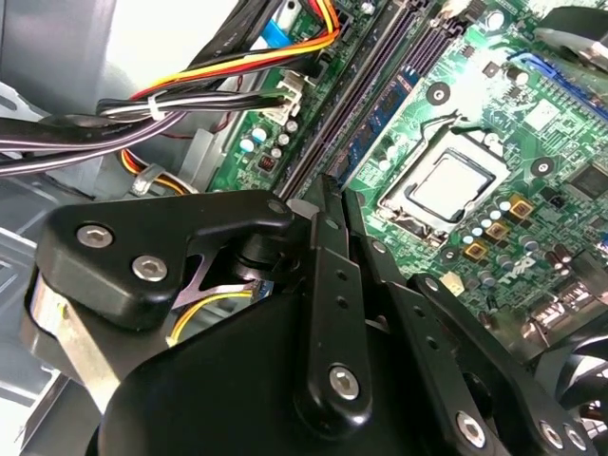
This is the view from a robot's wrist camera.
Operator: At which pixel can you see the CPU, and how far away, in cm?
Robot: <456, 185>, 21.4 centimeters
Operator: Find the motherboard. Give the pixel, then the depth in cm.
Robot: <532, 114>, 19.3 centimeters
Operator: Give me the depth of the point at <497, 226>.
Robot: Around 22.4 centimeters.
